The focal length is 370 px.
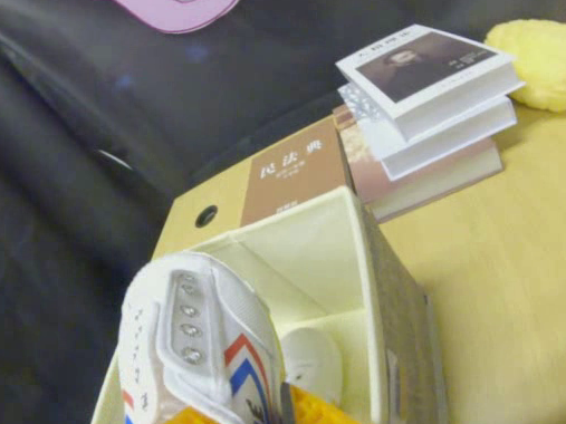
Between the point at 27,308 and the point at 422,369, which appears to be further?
the point at 27,308

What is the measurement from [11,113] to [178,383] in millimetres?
976

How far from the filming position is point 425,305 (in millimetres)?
304

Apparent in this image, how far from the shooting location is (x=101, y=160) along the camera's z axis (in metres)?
0.913

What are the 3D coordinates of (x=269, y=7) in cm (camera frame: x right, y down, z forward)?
(-2.2, -53.6, 70.9)

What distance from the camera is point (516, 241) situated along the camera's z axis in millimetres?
308

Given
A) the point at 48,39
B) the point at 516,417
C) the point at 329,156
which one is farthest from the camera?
the point at 48,39

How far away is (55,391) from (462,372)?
2.550 ft

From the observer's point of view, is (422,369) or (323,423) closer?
(323,423)

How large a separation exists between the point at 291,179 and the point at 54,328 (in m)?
0.635

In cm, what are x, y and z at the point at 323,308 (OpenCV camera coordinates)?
(3.8, 10.2, 32.8)

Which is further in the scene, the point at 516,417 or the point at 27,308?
the point at 27,308

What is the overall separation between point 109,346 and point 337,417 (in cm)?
83.6

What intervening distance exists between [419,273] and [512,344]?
0.130 meters

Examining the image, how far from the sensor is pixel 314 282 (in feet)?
0.970

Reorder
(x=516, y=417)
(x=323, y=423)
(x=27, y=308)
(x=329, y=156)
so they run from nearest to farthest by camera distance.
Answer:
1. (x=323, y=423)
2. (x=516, y=417)
3. (x=329, y=156)
4. (x=27, y=308)

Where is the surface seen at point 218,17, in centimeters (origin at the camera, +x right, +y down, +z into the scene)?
(-14.1, -52.8, 73.5)

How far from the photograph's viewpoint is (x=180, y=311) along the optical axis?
0.139 metres

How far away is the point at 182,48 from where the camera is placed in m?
0.793

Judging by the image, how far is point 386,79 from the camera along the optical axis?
44.0cm

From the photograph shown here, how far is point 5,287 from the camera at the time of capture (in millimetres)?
599

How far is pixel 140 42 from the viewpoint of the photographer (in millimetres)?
778

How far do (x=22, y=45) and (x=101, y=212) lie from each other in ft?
2.051
